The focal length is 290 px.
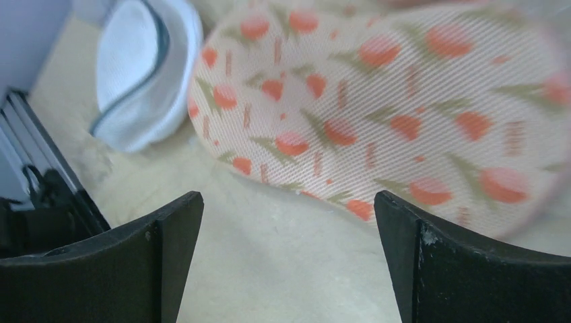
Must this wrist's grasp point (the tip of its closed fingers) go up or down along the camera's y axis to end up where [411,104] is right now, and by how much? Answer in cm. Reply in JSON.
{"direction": "up", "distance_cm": 6.1}

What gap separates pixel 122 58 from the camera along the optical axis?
33.7cm

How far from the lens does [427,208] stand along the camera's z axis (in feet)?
0.707

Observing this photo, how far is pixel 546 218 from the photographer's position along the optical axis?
0.215 meters

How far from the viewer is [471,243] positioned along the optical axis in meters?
0.079

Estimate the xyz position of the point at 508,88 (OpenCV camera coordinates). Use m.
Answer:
(0.139, -0.049, 0.184)

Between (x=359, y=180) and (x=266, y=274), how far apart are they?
146mm

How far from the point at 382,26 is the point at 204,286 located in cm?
32.0

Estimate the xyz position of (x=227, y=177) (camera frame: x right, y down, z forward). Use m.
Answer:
(-0.072, 0.013, 0.330)

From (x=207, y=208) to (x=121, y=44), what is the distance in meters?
0.218

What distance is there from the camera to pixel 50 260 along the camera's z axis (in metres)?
0.060

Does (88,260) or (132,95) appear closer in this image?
(88,260)

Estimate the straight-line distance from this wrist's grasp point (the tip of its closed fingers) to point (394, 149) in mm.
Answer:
117

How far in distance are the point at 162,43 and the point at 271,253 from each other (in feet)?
0.799

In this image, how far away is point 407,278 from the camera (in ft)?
0.360

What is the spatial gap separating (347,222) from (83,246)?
0.744 feet

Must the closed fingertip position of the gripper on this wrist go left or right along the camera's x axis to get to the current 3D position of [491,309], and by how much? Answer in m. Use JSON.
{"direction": "right", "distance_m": 0.047}

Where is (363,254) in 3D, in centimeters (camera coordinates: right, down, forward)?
(6.7, 8.2, 26.7)

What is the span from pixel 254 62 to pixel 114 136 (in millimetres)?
188

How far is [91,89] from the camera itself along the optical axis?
43.6 centimetres

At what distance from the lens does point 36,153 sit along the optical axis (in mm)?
480

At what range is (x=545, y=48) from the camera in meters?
0.177

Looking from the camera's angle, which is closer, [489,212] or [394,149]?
[489,212]

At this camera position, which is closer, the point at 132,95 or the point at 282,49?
the point at 282,49

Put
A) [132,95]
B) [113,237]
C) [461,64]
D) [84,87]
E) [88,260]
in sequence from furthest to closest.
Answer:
[84,87] > [132,95] > [461,64] > [113,237] > [88,260]

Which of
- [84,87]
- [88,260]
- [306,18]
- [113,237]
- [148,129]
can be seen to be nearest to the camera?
[88,260]

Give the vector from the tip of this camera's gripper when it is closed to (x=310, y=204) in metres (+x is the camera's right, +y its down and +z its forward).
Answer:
(0.021, 0.023, 0.140)
